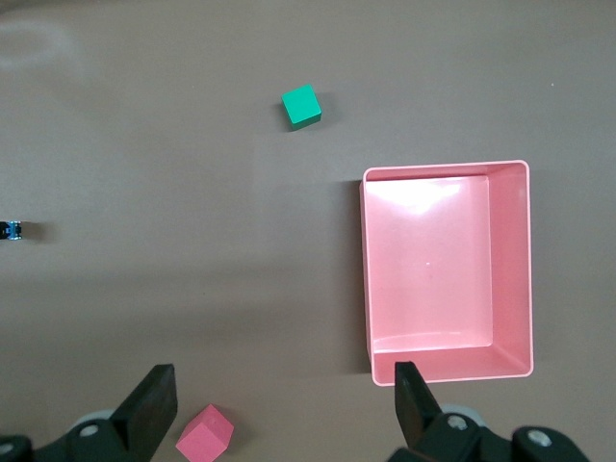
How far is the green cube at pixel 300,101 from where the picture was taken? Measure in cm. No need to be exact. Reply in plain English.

The camera sees the green cube at pixel 300,101 at a depth of 58 centimetres.

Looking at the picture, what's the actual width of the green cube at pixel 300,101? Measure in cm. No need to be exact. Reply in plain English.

The breadth of the green cube at pixel 300,101 is about 5 centimetres.

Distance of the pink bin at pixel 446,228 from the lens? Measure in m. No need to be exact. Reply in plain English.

The z-distance from the camera to the pink bin at pixel 446,228 is 0.64 metres.

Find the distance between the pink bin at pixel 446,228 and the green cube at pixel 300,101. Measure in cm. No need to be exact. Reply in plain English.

A string stretched from the pink bin at pixel 446,228 to the green cube at pixel 300,101 would measure 32 centimetres.

